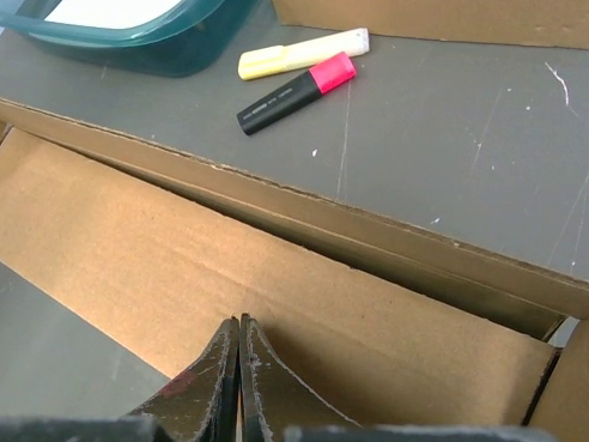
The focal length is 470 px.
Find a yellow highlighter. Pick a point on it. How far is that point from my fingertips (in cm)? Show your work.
Where the fingertips would meet: pixel (240, 329), depth ≈ 14.9 cm
Yellow highlighter: pixel (265, 62), depth ≈ 41.8 cm
Forward = object depth - fingertip depth = 41.8 - 14.9 = 26.9 cm
Right of the fingertips ≈ 1.5 cm
Down from the fingertips ≈ -20.1 cm
Straight-line distance = sqrt(forward^2 + right^2 + down^2) = sqrt(26.9^2 + 1.5^2 + (-20.1)^2) = 33.6 cm
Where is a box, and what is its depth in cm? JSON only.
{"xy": [487, 8], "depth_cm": 33.5}
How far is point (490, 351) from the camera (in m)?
0.123
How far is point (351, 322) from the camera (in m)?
0.139
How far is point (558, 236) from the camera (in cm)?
29.3
